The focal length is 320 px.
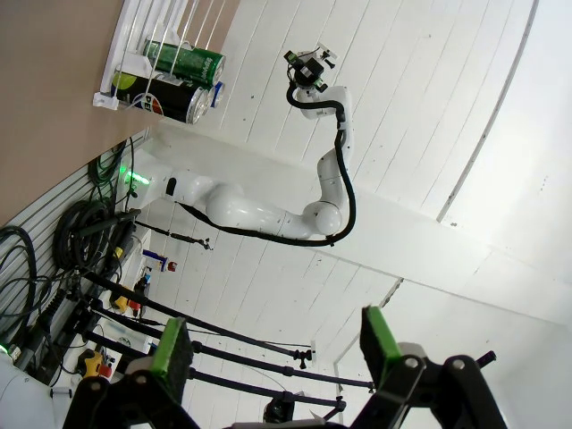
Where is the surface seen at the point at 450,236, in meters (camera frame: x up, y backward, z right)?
(-0.153, -2.423, 1.370)

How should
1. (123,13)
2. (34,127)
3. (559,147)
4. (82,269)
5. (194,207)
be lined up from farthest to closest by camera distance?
1. (559,147)
2. (194,207)
3. (82,269)
4. (123,13)
5. (34,127)

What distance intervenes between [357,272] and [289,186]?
95.2 centimetres

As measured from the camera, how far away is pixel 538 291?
9.091 feet

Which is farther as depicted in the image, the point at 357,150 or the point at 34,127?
the point at 357,150

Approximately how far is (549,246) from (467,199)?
133.5 cm

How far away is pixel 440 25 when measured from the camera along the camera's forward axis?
1730 millimetres

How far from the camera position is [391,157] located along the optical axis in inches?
84.87

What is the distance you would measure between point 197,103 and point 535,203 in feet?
10.00

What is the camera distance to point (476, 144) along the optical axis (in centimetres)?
211.1

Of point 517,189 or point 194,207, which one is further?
point 517,189

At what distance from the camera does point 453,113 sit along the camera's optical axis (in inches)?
79.29

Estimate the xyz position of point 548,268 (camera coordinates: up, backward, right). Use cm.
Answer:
(-55.0, -263.1, 287.0)

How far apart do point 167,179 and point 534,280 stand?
3.61 metres

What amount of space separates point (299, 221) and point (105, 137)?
653 mm

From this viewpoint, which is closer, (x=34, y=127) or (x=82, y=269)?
(x=34, y=127)

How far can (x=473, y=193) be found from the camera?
2.27m

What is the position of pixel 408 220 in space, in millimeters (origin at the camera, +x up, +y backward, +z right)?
(-19, -2358, 961)

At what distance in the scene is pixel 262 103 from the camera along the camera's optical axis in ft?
6.50

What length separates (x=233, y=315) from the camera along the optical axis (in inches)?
110.32

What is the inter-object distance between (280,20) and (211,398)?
2.99m

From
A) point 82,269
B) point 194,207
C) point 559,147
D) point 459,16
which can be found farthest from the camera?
point 559,147

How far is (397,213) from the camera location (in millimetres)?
2333
